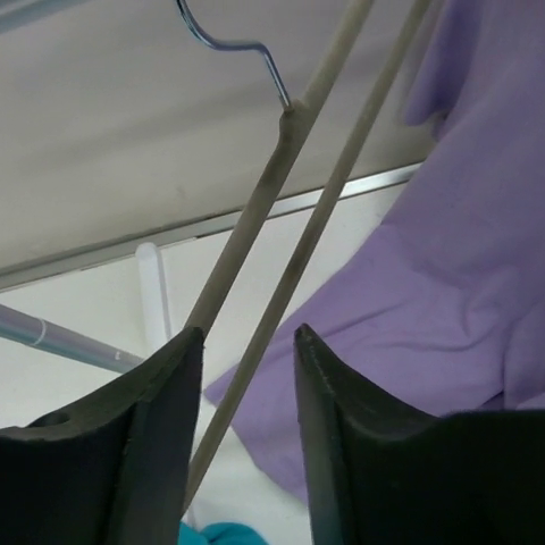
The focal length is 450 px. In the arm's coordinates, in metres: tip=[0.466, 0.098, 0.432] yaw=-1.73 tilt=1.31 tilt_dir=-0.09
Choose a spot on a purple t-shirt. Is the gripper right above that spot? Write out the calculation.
Purple t-shirt: pixel (481, 298)
Spot straight below the gripper: (354, 435)
Gap right in the picture ≈ 0.151 m
Gap up in the picture ≈ 0.133 m
Picture right, in the arm's axes = (cos(yaw), sin(yaw)) = (cos(-1.73), sin(-1.73)) = (-0.159, -0.987)
Picture up, in the arm's axes = (-sin(yaw), cos(yaw)) = (0.987, -0.159)
Move = gap right · picture right + gap up · picture up = 0.151 · (-0.159, -0.987) + 0.133 · (0.987, -0.159) = (0.107, -0.170) m
New position = tip + move = (0.466, 0.098) + (0.107, -0.170) = (0.573, -0.072) m
Length of the move = √(0.107² + (-0.170)²) = 0.201 m
Lined up (within 0.02 m)? 0.201 ≥ 0.02, so no
